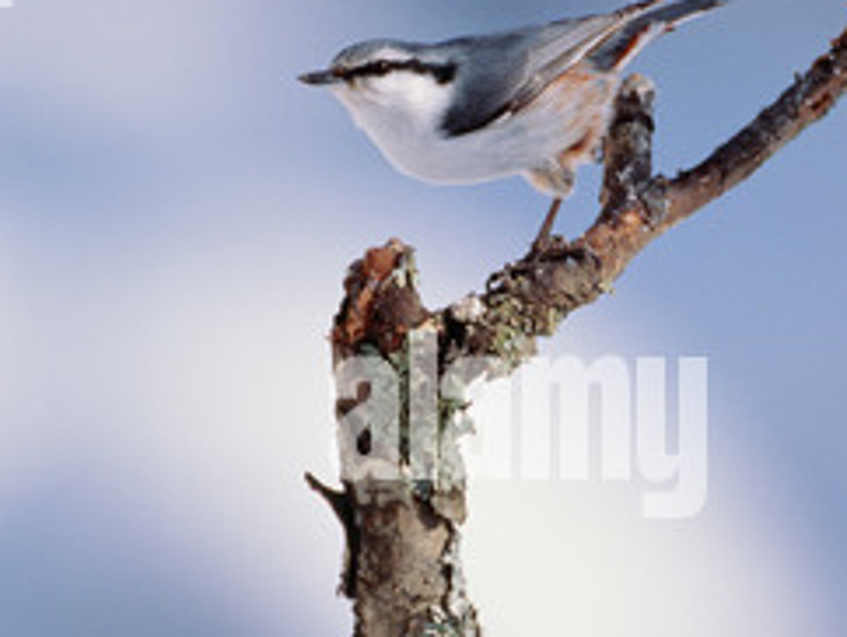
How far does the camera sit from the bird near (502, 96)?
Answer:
0.699 m
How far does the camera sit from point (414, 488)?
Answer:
0.636 m
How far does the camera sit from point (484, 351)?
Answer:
0.653 m
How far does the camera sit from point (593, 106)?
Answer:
0.727 m
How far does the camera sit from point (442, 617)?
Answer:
0.642 m
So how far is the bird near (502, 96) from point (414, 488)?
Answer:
0.131 m
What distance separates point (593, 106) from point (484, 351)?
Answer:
0.112 m
